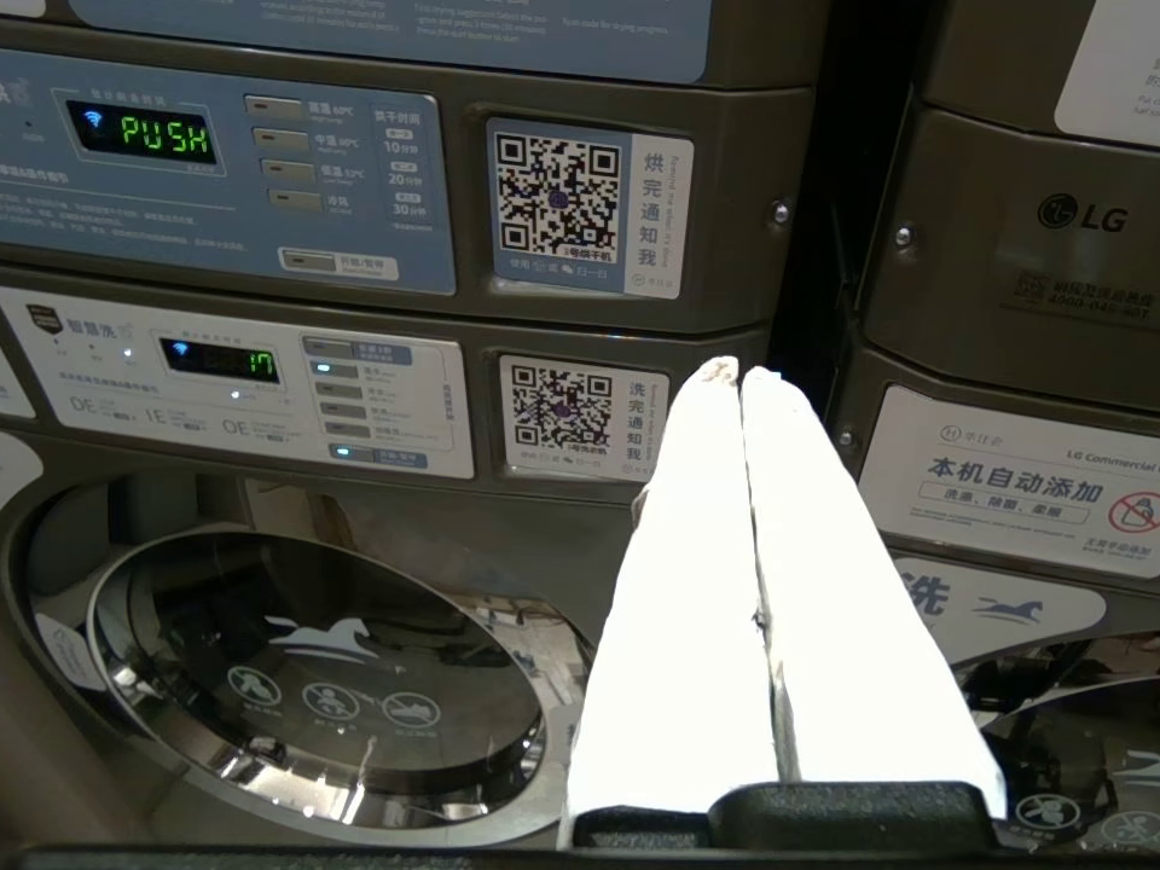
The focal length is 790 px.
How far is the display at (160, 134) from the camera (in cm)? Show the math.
True size: about 6.8 cm
Opposite edges: (72, 124), (210, 140)
Size in pixels = sqrt((210 - 72)^2 + (140 - 124)^2) = 139 px
Depth = focal length * true size / size in pixels = 790 * 6.8 / 139 = 38.6 cm
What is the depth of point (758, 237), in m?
0.419
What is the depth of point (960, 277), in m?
0.399
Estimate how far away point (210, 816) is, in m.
0.927
